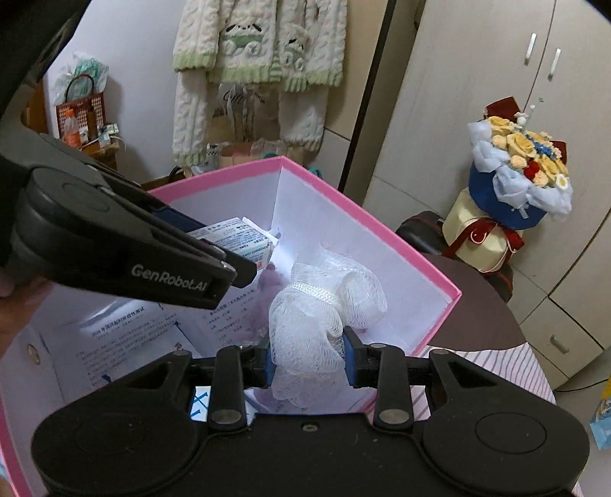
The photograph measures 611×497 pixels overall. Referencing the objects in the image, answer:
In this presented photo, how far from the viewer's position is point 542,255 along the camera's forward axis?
0.62 meters

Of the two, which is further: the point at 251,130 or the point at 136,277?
the point at 251,130

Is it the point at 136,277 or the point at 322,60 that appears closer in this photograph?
the point at 136,277

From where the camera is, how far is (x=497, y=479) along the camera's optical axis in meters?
0.03

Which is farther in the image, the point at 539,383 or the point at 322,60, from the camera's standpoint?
the point at 322,60

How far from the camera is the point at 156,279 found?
76 mm

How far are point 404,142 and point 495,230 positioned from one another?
1.324 ft

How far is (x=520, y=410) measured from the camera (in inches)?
1.90

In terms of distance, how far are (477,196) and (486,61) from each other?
0.41m

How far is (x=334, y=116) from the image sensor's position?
3.283 feet

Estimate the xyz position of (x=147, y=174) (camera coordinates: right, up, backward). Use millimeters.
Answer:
(-873, 523, -1305)

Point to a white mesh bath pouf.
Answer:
[325, 313]

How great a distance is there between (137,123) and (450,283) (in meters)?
1.47

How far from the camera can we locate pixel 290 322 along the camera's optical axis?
12.1 cm

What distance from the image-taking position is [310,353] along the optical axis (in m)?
0.11

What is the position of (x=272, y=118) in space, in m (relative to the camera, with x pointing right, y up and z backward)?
(-0.159, 0.679, -1.141)

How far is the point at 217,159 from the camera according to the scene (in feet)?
3.32

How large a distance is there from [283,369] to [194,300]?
0.161 feet
